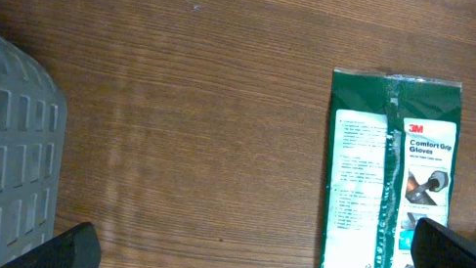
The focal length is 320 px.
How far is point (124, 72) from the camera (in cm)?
31.2
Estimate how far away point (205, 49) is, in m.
0.321
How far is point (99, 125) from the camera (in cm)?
30.7
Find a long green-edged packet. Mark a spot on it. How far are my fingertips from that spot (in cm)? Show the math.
Where the fingertips would meet: at (254, 238), depth ≈ 9.5 cm
Long green-edged packet: at (397, 111), depth ≈ 32.6 cm
Forward = object depth − fingertip depth = 32.6 − 9.5 = 23.1 cm
Right of the fingertips ≈ 14.4 cm
Down from the fingertips ≈ -4.9 cm
Total distance = √(forward² + right² + down²) = √(23.1² + 14.4² + (-4.9)²) = 27.7 cm
